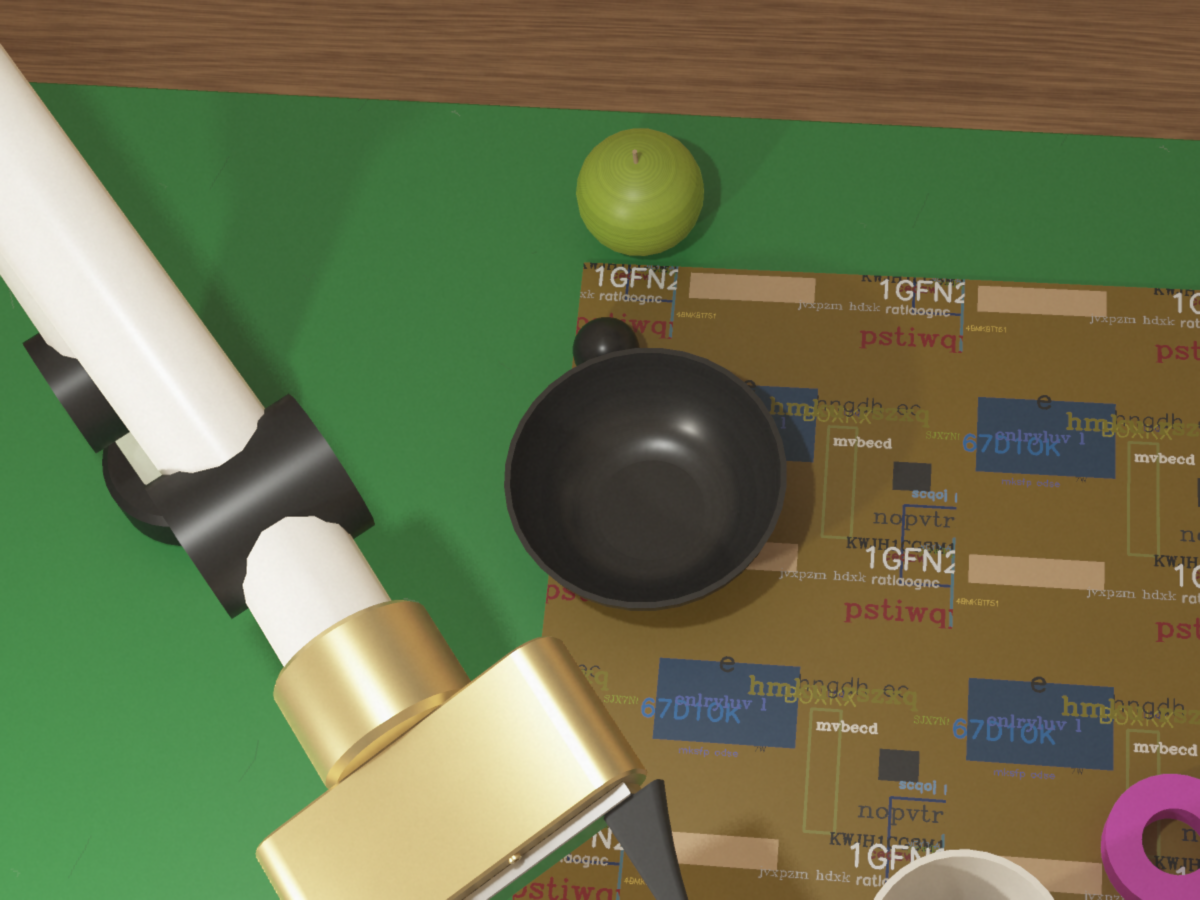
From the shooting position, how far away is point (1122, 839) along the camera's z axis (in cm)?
106.5

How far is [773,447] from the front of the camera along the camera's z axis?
113.5 cm

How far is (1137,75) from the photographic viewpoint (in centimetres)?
200.8

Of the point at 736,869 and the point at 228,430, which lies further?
the point at 736,869

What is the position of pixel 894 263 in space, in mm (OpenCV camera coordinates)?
(159, -101, 1222)

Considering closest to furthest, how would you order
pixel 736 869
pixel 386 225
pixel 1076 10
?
pixel 736 869 < pixel 386 225 < pixel 1076 10

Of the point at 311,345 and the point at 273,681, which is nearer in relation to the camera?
the point at 273,681

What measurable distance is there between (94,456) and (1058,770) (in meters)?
0.530

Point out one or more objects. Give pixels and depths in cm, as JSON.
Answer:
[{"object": "bowl", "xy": [645, 478], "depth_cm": 117.7}]

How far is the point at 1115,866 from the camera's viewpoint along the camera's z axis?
106.0 cm

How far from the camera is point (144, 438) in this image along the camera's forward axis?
2.894 feet

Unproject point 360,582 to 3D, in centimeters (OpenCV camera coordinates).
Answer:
(-9.1, 5.1, 86.4)

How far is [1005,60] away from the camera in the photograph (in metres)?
2.026

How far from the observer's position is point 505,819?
0.818 metres

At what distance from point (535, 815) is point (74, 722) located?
1.378 ft

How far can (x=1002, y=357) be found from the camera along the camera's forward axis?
1192mm

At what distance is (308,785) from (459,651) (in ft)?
0.332

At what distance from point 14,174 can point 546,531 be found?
37.2 centimetres
